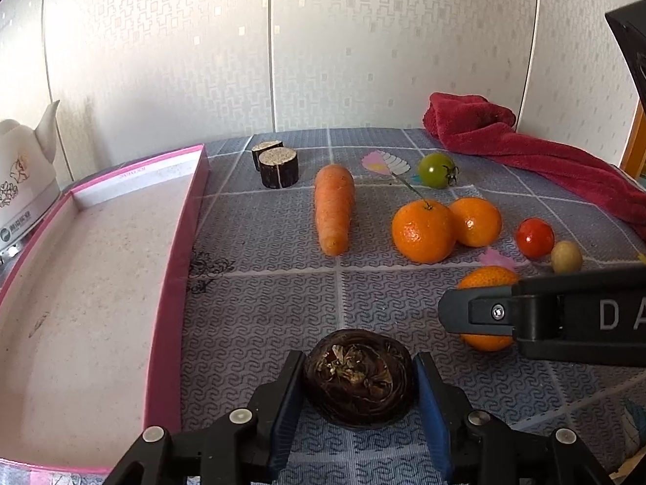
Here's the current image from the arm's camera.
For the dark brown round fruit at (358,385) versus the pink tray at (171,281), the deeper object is the pink tray.
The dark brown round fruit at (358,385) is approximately 0.04 m in width.
